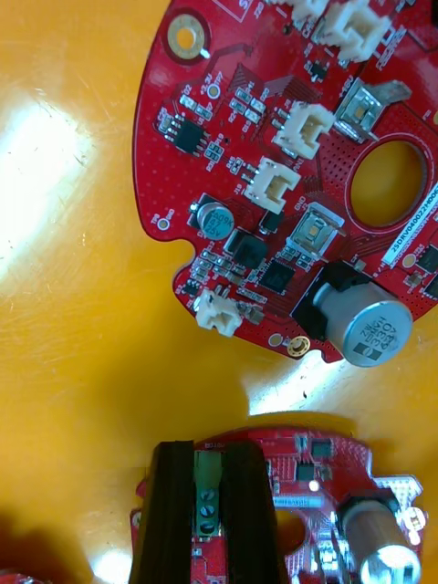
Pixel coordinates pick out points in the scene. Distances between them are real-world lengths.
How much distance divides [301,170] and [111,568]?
14.6cm

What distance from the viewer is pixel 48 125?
74 millimetres

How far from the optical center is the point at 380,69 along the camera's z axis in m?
0.065

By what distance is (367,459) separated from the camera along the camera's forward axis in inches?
4.36

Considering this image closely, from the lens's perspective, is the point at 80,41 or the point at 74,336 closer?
the point at 80,41

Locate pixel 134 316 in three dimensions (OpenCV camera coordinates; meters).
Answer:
(-0.019, 0.008, 0.091)

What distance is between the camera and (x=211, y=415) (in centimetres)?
10.4

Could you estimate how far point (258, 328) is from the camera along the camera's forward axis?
85 mm

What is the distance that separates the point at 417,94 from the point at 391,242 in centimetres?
3.1

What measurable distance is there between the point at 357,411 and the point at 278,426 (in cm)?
2.4

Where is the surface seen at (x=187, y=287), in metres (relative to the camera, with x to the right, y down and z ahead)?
(-0.005, 0.001, 0.076)

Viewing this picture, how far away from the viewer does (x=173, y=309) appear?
9.1 centimetres

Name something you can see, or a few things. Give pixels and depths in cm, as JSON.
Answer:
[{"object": "circuit board", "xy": [320, 461], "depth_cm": 10.8}]

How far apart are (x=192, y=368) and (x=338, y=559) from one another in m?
0.081

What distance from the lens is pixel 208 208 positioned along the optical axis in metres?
0.065

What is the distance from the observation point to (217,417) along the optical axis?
10.5 centimetres

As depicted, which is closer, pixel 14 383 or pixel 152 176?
pixel 152 176
